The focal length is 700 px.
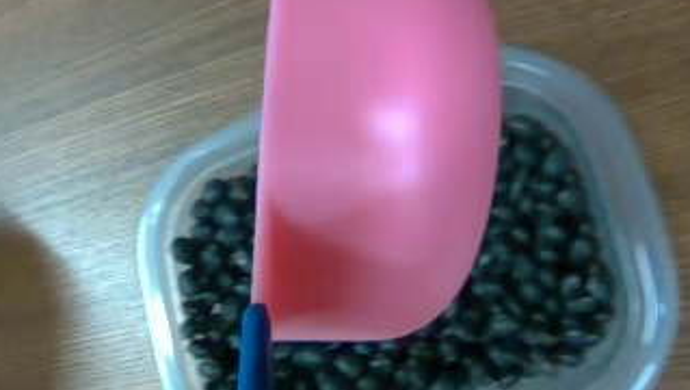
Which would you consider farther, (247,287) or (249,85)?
(249,85)

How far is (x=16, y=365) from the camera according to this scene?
349 millimetres

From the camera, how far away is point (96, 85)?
339 millimetres

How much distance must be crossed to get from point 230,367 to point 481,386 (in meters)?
0.084

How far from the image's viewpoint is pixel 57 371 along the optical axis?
34.0cm

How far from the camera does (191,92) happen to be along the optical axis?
1.055ft

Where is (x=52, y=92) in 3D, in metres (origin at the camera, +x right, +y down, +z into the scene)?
(-0.151, -0.053, 0.349)

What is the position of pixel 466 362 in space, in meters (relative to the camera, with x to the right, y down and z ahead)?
(0.040, 0.056, 0.241)

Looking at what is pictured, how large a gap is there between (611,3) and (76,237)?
0.257 m

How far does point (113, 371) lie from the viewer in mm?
329

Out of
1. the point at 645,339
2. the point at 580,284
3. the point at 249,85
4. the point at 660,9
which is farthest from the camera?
the point at 249,85

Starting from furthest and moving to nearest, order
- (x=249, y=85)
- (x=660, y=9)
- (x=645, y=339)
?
(x=249, y=85)
(x=660, y=9)
(x=645, y=339)

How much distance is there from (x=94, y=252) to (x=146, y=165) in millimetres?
52

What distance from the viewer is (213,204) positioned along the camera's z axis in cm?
24.2

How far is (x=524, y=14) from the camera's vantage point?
0.908 feet

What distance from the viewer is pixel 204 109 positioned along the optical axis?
0.319m

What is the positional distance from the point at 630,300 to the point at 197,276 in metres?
0.134

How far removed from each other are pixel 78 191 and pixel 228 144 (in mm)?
141

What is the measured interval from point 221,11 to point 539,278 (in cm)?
18.2

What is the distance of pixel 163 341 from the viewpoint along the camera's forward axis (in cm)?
23.6

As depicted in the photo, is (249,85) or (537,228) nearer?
(537,228)

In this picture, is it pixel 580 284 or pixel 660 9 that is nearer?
pixel 580 284

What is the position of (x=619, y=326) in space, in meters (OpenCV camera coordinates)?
(0.082, 0.040, 0.222)
